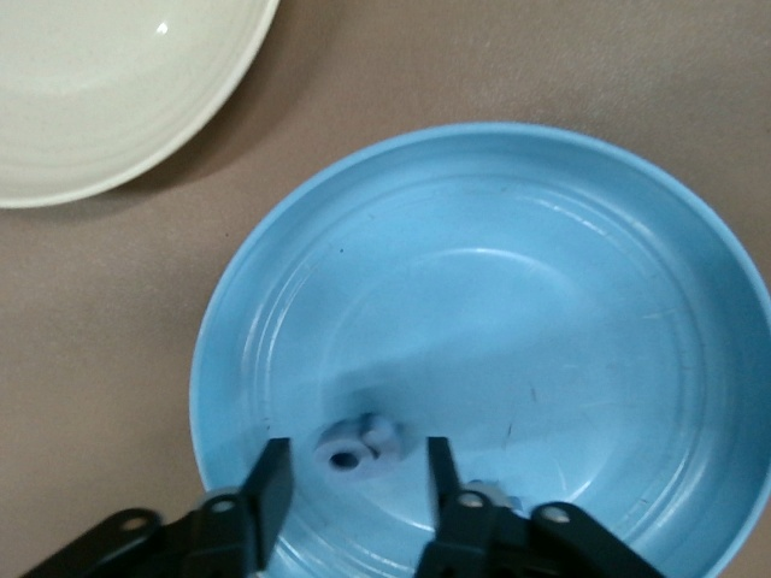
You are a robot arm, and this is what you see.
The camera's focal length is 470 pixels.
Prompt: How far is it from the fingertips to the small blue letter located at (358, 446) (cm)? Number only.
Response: 0.5

